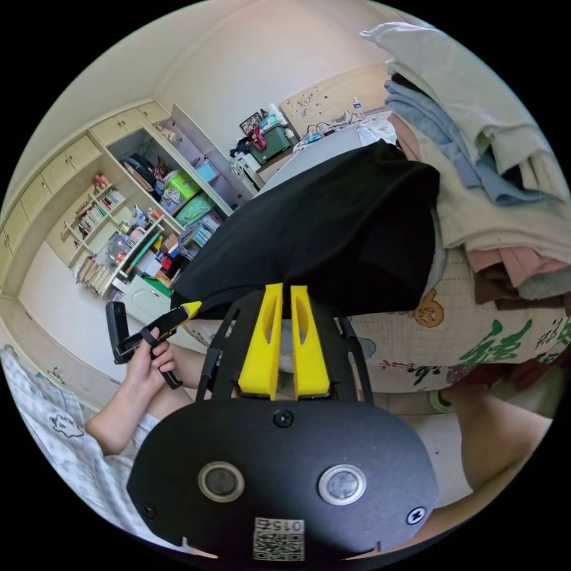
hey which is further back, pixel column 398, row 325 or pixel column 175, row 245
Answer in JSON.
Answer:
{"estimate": "pixel column 175, row 245"}
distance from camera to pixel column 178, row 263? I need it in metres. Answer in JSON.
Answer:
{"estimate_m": 2.5}
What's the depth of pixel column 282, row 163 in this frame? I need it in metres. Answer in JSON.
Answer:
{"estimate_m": 1.8}
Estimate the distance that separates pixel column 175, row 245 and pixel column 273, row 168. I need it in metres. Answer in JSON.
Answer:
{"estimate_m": 1.8}
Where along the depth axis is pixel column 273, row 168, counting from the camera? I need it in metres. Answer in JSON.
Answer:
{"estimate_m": 1.9}
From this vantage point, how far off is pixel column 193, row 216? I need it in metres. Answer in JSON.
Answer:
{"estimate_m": 2.4}
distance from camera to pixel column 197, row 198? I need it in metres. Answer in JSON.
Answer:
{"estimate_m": 2.4}
